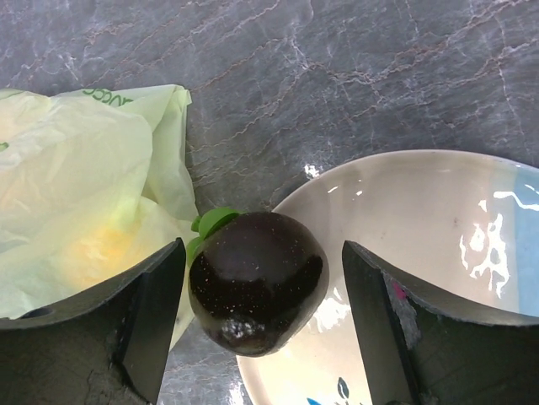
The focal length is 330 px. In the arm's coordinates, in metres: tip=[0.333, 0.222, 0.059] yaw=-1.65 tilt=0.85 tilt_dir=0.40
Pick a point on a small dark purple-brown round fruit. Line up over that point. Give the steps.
Small dark purple-brown round fruit: pixel (257, 281)
Where the gripper would land: (263, 249)
Gap right in the image ≈ 0.008 m
Gap up in the image ≈ -0.007 m
Image right, in the arm's axes = (cos(yaw), sin(yaw)) = (cos(-1.65), sin(-1.65)) = (-0.079, -0.997)
Image up, in the arm's axes = (-sin(yaw), cos(yaw)) = (0.997, -0.079)
Move = gap right × image right + gap up × image up = 0.008 × (-0.079, -0.997) + (-0.007) × (0.997, -0.079) = (-0.008, -0.007) m
Target = tip + move = (0.333, 0.222) + (-0.008, -0.007) = (0.325, 0.215) m
Length of the move = √((-0.008)² + (-0.007)²) = 0.011 m
Lined up before the move (within 0.02 m)? 0.011 < 0.02, so yes
